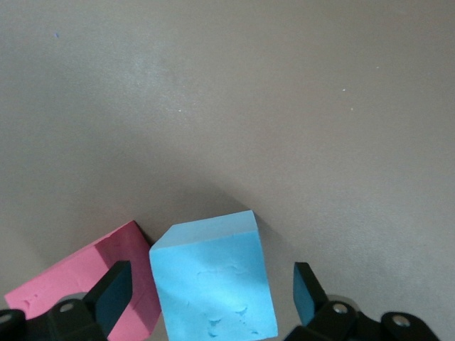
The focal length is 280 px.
**Question:** How far do I need to slide sideways to line up with the pink foam block at column 78, row 274?
[a] left by 7.2 centimeters [b] right by 7.2 centimeters
**Answer:** [a]

**Question:** Estimate the distance from the fingertips to the light blue foam cube at column 213, row 285.
[a] 2.9 centimeters [b] 1.7 centimeters [c] 4.9 centimeters
**Answer:** [b]

**Question:** How far above or below the gripper's pointing line does the pink foam block at column 78, row 274 sit in the in-hand camera in centimeters?
**Answer:** Up by 0.9 centimeters

